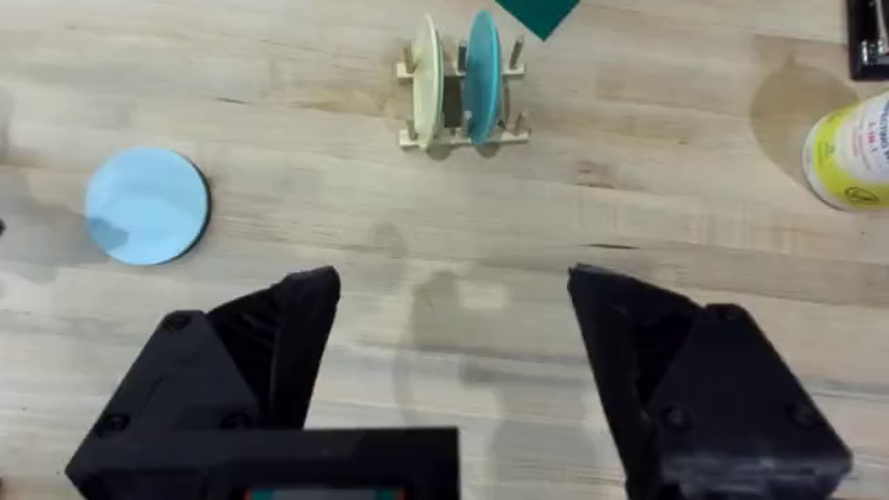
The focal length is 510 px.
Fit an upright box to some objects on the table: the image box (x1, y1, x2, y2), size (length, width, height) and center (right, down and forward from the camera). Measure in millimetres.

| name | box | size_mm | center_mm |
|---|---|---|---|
| light blue round disc | [464, 11, 501, 144] | [105, 22, 109] | [31, -146, 457] |

